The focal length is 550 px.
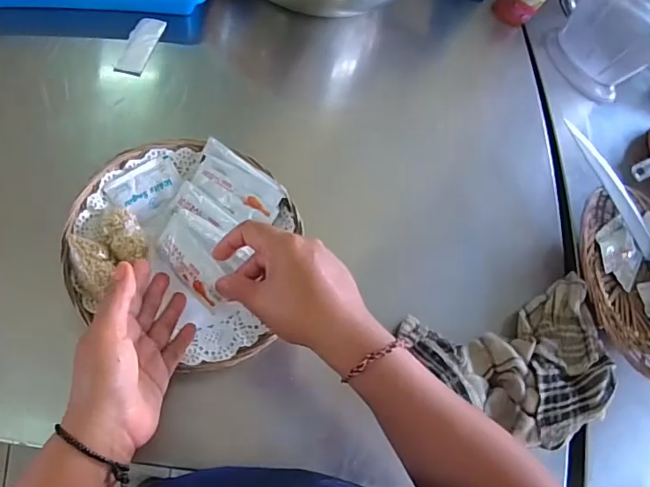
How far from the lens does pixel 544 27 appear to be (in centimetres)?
81.6

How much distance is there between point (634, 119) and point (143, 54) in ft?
2.62

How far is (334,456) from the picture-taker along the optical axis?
46.1cm

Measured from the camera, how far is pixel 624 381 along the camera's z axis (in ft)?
1.91

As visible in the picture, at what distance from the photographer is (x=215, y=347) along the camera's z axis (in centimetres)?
43.9

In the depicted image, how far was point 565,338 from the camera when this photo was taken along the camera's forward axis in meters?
0.55

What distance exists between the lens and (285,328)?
1.244ft

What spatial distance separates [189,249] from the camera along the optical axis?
0.44 m

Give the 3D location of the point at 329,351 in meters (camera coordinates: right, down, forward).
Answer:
(0.003, 0.073, 0.367)

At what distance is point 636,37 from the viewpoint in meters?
0.72

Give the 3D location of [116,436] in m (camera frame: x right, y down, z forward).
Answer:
(-0.129, 0.118, 0.305)

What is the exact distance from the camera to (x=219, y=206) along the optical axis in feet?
1.59

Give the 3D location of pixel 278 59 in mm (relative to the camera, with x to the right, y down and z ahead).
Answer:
(-57, -266, 747)
